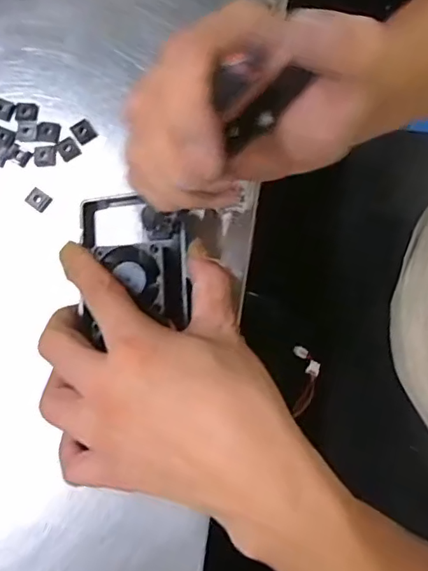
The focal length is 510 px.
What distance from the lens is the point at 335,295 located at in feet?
1.711

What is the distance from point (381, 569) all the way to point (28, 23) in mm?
371

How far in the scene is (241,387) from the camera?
0.769ft

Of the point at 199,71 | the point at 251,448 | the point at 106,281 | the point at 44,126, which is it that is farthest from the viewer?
the point at 44,126

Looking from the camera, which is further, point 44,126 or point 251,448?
point 44,126

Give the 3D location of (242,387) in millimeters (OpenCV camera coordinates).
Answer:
(12, 43, 235)

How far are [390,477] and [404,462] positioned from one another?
1.9 cm

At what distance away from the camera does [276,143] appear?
0.709ft

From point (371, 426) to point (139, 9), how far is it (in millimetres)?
412

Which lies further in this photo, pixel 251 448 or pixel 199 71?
pixel 251 448

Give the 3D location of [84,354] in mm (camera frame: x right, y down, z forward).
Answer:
(-63, 32, 254)

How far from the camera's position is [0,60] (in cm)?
32.5

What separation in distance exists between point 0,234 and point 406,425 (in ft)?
1.292

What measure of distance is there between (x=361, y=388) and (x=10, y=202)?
0.362 m

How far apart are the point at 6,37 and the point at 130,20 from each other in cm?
8.7

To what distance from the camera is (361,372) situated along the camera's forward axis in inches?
20.30

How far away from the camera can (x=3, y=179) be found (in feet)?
1.068

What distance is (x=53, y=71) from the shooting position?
0.324 meters

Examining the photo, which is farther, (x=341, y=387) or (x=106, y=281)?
(x=341, y=387)

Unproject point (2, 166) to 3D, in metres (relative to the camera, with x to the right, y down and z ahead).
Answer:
(-0.139, -0.079, 0.323)

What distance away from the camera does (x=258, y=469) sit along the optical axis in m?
0.229

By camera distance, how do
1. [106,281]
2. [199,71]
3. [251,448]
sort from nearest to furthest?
1. [199,71]
2. [251,448]
3. [106,281]

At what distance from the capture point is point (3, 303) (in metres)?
0.326
